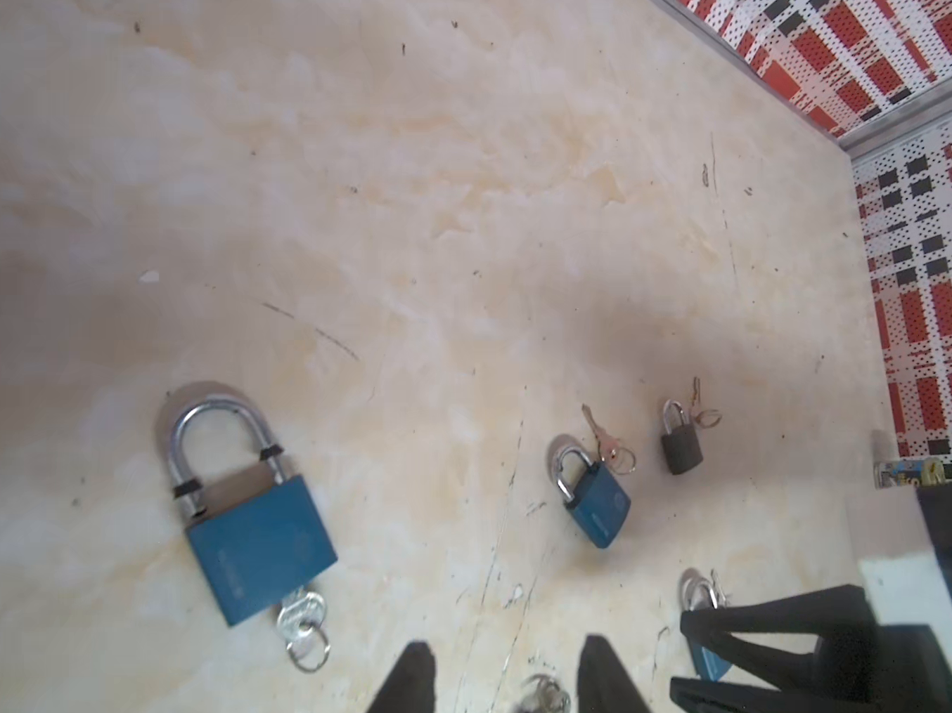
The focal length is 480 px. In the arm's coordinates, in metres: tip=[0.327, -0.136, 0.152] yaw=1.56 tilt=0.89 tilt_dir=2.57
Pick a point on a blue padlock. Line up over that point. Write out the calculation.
Blue padlock: at (252, 543)
Spot straight below the gripper: (323, 594)
Gap right in the picture ≈ -0.032 m
Gap up in the picture ≈ 0.022 m
Picture right, in the arm's axes = (cos(yaw), sin(yaw)) = (cos(1.56), sin(1.56)) = (0.011, 1.000)
Picture up, in the arm's axes = (-sin(yaw), cos(yaw)) = (-1.000, 0.011)
Move = gap right · picture right + gap up · picture up = -0.032 · (0.011, 1.000) + 0.022 · (-1.000, 0.011) = (-0.022, -0.032) m
Goal = tip + move = (0.327, -0.136) + (-0.022, -0.032) = (0.305, -0.168) m
Length of the move = √((-0.022)² + (-0.032)²) = 0.039 m
Already lined up (within 0.02 m)? 0.039 ≥ 0.02, so no
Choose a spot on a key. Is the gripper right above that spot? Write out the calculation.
Key: at (300, 622)
Spot straight below the gripper: (323, 594)
Gap right in the picture ≈ -0.009 m
Gap up in the picture ≈ -0.009 m
Picture right, in the arm's axes = (cos(yaw), sin(yaw)) = (cos(1.56), sin(1.56)) = (0.011, 1.000)
Picture up, in the arm's axes = (-sin(yaw), cos(yaw)) = (-1.000, 0.011)
Move = gap right · picture right + gap up · picture up = -0.009 · (0.011, 1.000) + (-0.009) · (-1.000, 0.011) = (0.009, -0.009) m
Goal = tip + move = (0.327, -0.136) + (0.009, -0.009) = (0.336, -0.145) m
Length of the move = √(0.009² + (-0.009)²) = 0.013 m
Lined up (within 0.02 m)? 0.013 < 0.02, so yes
